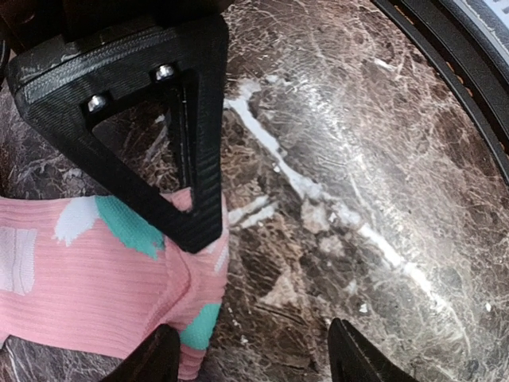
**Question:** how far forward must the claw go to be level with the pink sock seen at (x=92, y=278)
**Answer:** About 2.4cm

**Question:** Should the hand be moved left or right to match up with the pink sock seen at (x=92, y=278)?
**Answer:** Left

